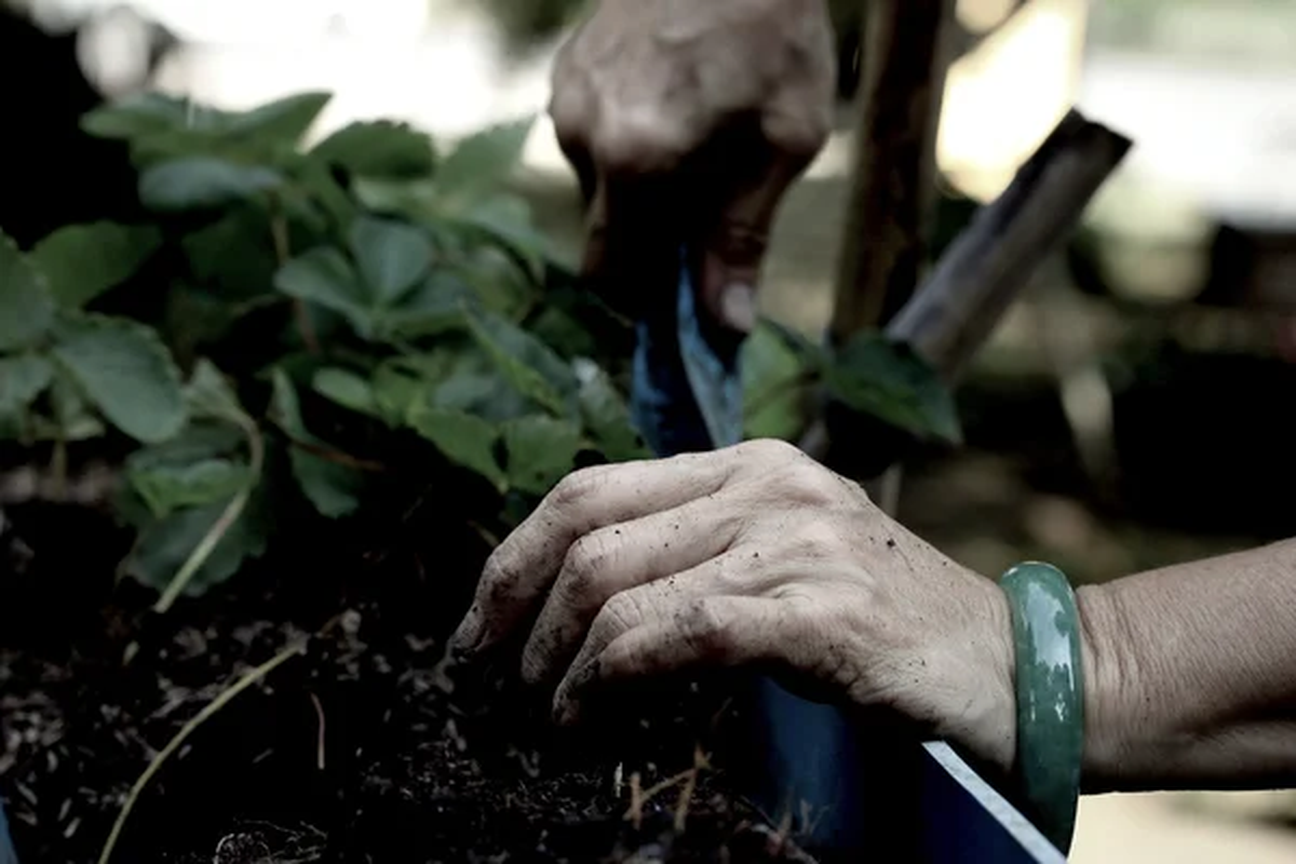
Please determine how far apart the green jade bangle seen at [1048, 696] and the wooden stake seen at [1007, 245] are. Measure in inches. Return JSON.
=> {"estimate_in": 9.4}
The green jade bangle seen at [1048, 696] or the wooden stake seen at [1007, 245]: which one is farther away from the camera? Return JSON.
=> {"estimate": "wooden stake"}
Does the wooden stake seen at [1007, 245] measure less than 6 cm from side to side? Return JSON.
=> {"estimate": true}
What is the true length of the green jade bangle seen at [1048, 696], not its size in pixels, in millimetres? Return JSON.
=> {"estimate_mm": 70}
